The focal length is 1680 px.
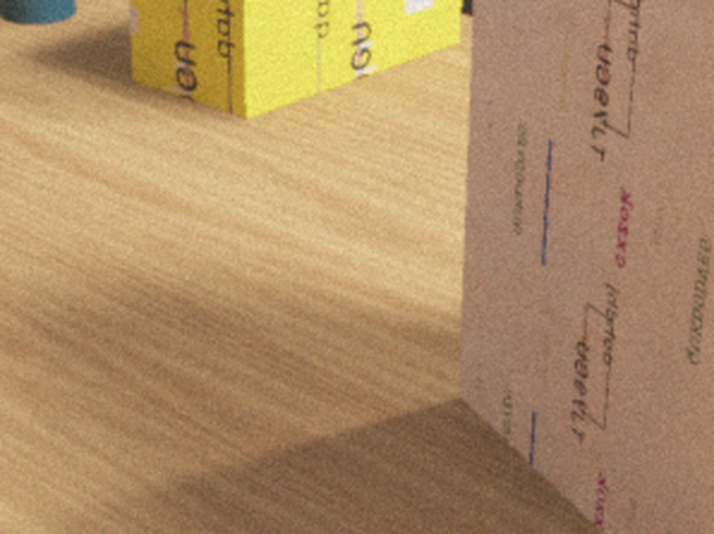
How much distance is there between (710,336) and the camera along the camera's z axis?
33.5 cm

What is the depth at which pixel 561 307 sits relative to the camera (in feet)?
1.27

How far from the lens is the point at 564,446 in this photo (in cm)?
39.7

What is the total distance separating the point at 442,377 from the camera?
17.90 inches

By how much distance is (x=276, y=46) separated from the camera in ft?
2.07

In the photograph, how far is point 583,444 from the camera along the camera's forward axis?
38.9 cm

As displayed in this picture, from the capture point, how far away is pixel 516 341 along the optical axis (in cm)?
40.9

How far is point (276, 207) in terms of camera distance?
1.830 ft
